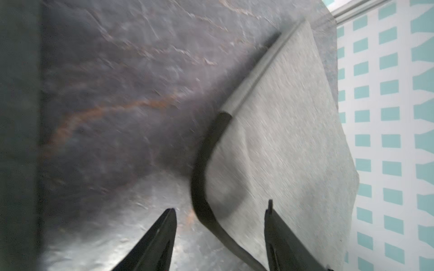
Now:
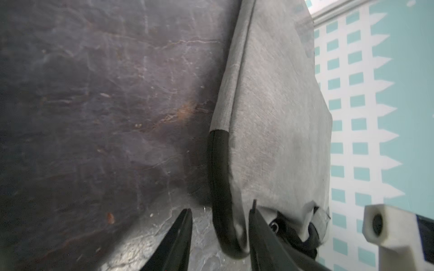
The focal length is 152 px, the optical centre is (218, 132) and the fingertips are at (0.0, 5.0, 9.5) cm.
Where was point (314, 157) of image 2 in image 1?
[330, 207]
